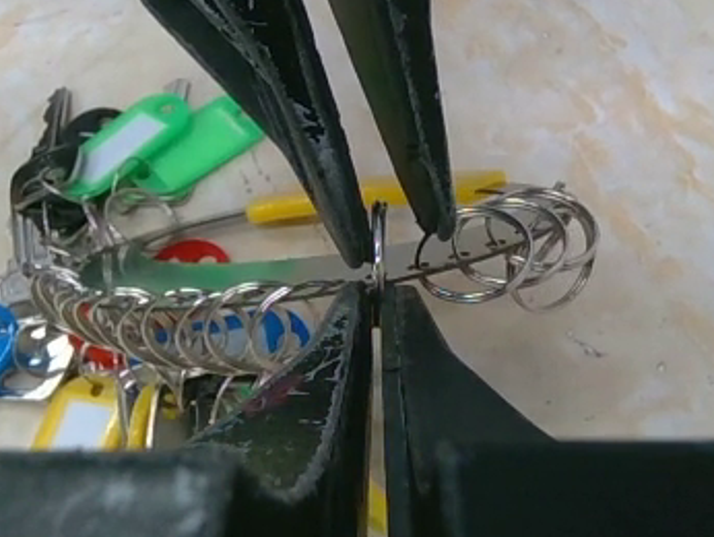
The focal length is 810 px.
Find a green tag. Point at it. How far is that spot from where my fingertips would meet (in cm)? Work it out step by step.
Where the fingertips would meet: pixel (386, 304), depth ≈ 14.9 cm
Green tag: pixel (120, 151), depth ≈ 25.1 cm
Ahead = object depth − fingertip depth = 25.1 − 14.9 = 10.2 cm
Right of the fingertips ≈ -8.5 cm
Down from the fingertips ≈ -3.3 cm
Distance = √(ahead² + right² + down²) = √(10.2² + (-8.5)² + (-3.3)²) = 13.7 cm
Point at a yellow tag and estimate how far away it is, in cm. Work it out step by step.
Location: (83, 409)
Edge pixels: (46, 414), (116, 414)
Size in pixels = 116 − 46 = 70 px
Actual size ≈ 1.9 cm
Depth = focal length × actual size ÷ size in pixels = 810 × 1.9 ÷ 70 = 22.0 cm
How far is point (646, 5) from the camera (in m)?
0.303
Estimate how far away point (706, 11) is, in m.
0.302
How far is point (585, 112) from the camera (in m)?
0.273
